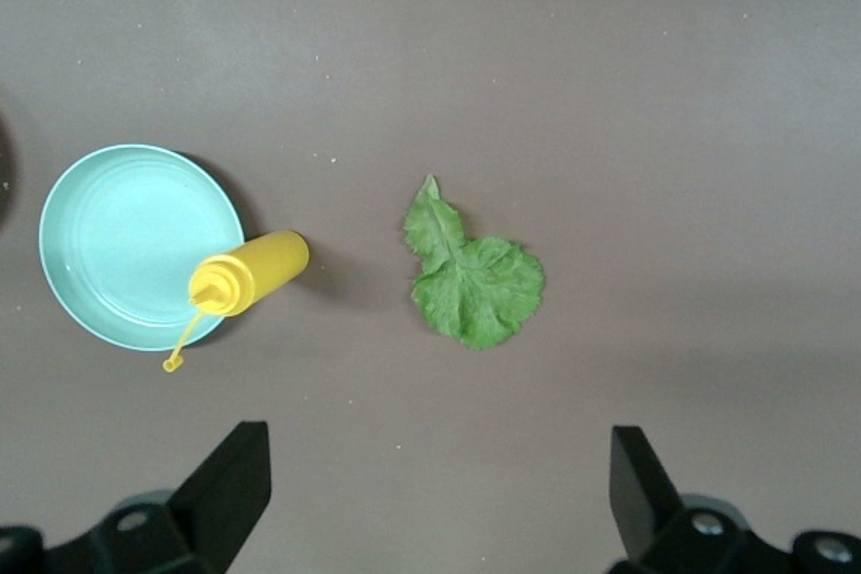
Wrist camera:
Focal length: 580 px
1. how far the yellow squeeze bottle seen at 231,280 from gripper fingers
The gap is 0.306 metres.
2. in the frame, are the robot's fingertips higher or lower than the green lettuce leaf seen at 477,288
In the frame, the robot's fingertips appear lower than the green lettuce leaf seen at 477,288.
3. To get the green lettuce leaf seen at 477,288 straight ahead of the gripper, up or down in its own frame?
Move the gripper down.
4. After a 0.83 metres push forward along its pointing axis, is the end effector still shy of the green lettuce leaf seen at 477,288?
No.
